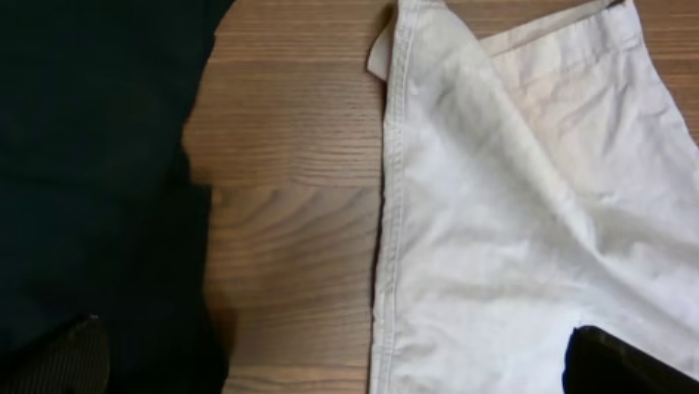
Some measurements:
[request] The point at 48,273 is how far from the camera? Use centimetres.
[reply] 29.5 centimetres
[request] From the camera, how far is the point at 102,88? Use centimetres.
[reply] 30.2 centimetres
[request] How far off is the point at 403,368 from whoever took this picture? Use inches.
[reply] 13.5 inches
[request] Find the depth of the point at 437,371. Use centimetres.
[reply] 34.5 centimetres
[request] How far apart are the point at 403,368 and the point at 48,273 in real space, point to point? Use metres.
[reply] 0.241 metres
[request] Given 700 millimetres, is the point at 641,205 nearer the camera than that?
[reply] yes
